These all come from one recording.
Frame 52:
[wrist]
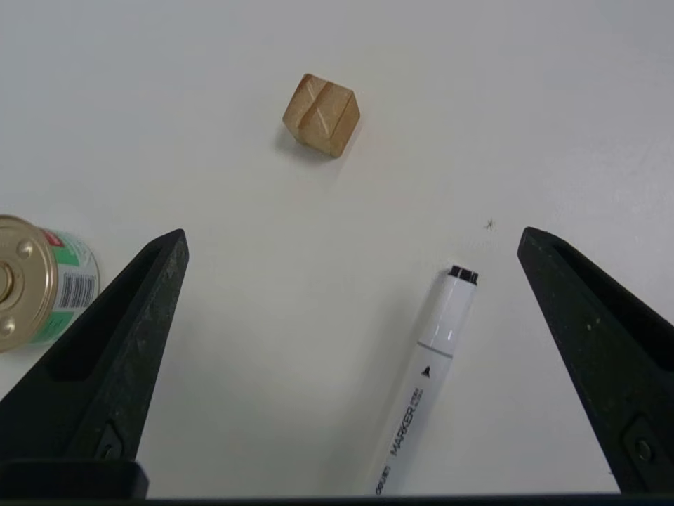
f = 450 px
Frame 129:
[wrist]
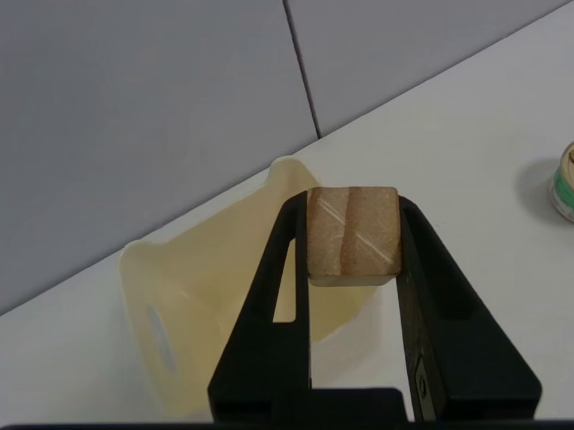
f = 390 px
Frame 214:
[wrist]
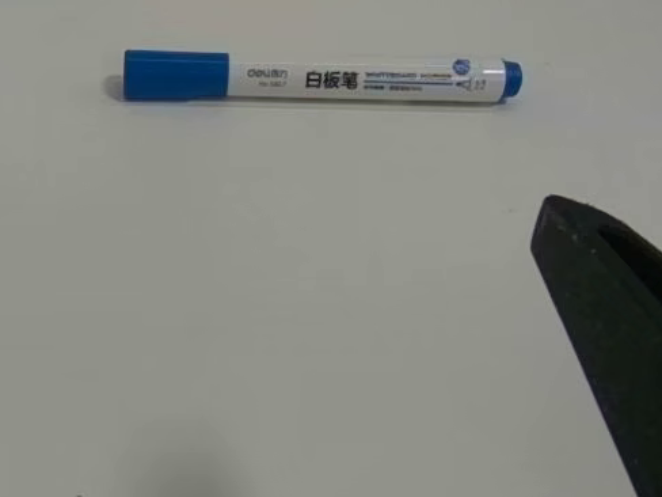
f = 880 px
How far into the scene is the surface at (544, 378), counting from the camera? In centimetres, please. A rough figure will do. 24 centimeters.
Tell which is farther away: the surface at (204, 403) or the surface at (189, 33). The surface at (189, 33).
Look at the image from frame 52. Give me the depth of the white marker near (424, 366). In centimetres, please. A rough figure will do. 19 centimeters.
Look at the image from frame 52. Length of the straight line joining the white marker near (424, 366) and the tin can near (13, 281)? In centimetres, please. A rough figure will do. 20 centimeters.
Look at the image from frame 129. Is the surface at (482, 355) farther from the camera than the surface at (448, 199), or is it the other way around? The surface at (448, 199).
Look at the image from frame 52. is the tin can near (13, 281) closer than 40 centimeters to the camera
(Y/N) Y.
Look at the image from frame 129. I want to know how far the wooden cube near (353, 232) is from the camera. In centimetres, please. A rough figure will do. 11 centimeters.
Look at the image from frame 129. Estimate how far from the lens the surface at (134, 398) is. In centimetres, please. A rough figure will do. 31 centimeters.
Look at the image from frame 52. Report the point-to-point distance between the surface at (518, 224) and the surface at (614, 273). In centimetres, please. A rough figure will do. 4 centimeters.
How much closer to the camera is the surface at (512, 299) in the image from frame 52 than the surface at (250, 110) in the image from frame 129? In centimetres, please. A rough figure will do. 13 centimeters.
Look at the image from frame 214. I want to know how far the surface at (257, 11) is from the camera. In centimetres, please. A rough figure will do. 38 centimeters.
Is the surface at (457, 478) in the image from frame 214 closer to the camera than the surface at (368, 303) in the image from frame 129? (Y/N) Y.
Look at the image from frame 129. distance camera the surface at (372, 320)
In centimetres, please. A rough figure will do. 29 centimeters.
